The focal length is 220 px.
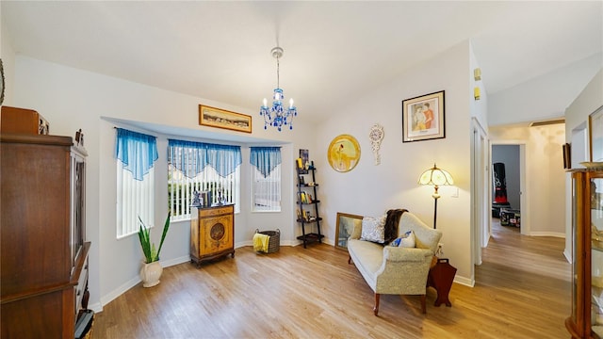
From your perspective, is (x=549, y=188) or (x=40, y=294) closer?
(x=40, y=294)

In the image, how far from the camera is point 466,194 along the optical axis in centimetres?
284

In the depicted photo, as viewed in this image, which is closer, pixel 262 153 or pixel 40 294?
pixel 40 294

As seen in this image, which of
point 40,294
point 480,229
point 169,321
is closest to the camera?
point 40,294

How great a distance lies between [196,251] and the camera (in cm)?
342

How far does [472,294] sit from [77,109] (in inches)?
194

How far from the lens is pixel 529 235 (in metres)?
5.04

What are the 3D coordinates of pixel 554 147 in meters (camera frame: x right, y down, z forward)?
(5.72, -0.50, 4.91)

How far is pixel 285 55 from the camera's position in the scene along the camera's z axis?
8.74ft

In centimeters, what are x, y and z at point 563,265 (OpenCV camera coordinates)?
(412, 150, 341)

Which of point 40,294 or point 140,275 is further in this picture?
point 140,275

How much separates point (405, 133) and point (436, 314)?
7.80 feet

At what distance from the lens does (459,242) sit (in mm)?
2908

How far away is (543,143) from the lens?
16.4ft

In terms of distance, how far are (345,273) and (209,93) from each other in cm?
332

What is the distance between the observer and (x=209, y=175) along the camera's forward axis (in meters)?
4.05

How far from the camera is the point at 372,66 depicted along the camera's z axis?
10.4 feet

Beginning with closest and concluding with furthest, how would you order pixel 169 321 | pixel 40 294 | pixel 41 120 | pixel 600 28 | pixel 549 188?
pixel 40 294, pixel 41 120, pixel 169 321, pixel 600 28, pixel 549 188

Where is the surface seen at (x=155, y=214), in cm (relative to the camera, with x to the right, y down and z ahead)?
(-226, 69, 337)

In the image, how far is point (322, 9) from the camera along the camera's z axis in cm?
212

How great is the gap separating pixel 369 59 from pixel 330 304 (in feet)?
10.3

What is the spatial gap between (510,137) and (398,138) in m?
3.85

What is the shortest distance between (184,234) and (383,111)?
398 centimetres
